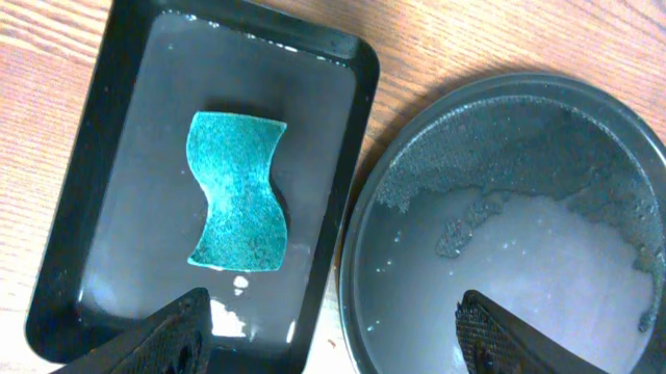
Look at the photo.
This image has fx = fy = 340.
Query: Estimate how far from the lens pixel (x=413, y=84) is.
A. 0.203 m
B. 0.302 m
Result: B.
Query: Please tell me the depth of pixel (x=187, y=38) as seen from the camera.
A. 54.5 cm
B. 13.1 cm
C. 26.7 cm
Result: C.
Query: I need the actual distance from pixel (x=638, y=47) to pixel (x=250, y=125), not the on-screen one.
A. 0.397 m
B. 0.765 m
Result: A.
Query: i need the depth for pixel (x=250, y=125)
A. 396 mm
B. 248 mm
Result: B.
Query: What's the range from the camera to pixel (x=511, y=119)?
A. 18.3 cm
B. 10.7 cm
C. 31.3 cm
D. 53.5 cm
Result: C.
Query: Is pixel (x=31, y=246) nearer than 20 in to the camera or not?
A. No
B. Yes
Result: B.
